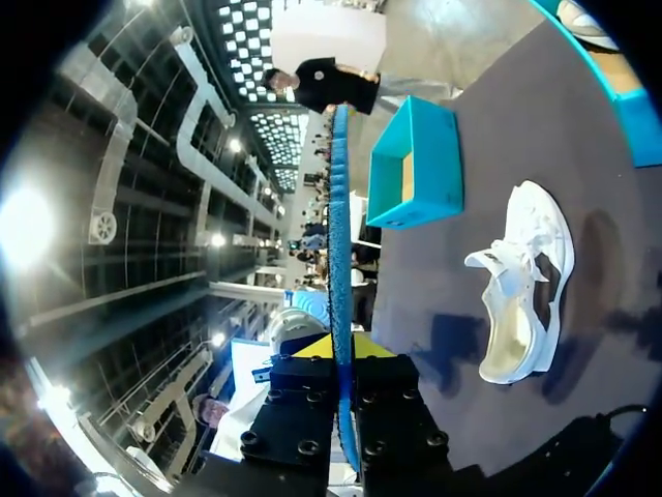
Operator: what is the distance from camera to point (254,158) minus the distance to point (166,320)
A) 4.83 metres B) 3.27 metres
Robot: B
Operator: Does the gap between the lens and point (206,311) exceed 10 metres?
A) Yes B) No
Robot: B
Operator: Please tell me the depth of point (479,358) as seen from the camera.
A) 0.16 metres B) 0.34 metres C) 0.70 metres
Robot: B
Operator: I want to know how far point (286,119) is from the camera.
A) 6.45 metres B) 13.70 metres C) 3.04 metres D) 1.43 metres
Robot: A
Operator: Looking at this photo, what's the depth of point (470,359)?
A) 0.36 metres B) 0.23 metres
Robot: A
